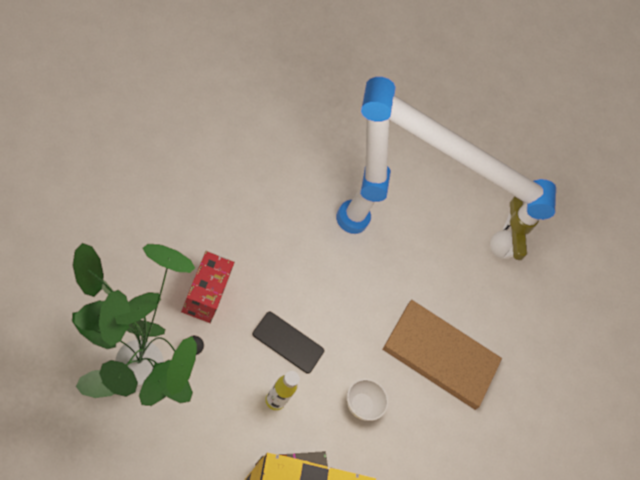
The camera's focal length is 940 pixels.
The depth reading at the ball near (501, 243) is 7.2 feet.
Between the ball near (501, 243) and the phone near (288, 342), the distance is 1.8 feet.
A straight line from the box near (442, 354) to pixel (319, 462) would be 1.4 feet long.
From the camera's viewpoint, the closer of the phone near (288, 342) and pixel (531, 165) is the phone near (288, 342).
